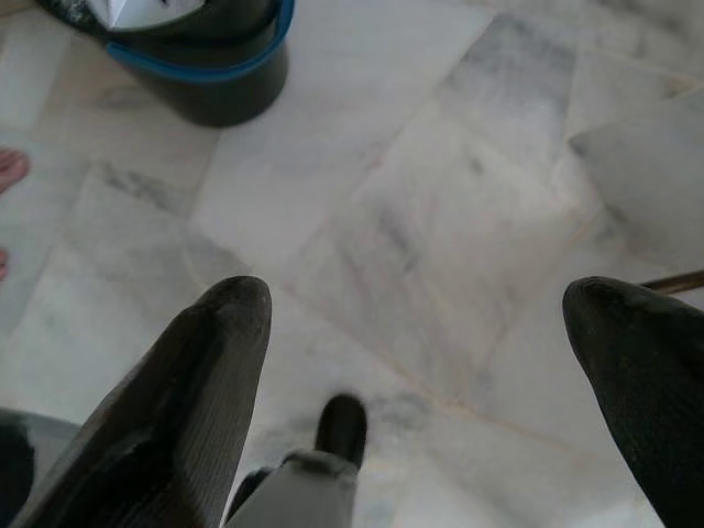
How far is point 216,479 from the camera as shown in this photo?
2.82 inches

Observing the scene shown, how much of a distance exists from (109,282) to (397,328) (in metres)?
0.46

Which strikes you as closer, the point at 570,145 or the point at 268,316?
the point at 268,316

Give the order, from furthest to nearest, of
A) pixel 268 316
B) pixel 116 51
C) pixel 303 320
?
pixel 303 320, pixel 116 51, pixel 268 316

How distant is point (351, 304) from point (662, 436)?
2.007 feet

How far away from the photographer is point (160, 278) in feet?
2.30

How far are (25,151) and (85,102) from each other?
125 mm

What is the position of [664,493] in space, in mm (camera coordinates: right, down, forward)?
(50, 37, 70)

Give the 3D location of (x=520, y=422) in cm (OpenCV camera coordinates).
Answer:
(25.4, 24.1, 65.2)

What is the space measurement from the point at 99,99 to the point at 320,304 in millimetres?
510

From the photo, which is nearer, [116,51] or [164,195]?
[116,51]

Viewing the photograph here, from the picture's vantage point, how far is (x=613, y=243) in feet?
2.27

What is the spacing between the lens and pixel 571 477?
25.36 inches

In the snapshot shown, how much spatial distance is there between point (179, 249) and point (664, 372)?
0.71 meters

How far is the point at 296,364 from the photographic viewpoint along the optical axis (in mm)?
669

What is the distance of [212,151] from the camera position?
71.8cm

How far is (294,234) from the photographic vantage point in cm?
69.5

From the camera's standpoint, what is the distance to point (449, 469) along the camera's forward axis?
645 millimetres

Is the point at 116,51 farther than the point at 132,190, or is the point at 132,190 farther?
the point at 132,190

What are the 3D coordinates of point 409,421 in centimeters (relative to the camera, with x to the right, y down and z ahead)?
(9.1, 23.9, 65.3)

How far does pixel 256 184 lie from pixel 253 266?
0.429ft

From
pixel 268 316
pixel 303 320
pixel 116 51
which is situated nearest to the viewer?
pixel 268 316

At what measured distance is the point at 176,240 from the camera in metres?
0.70
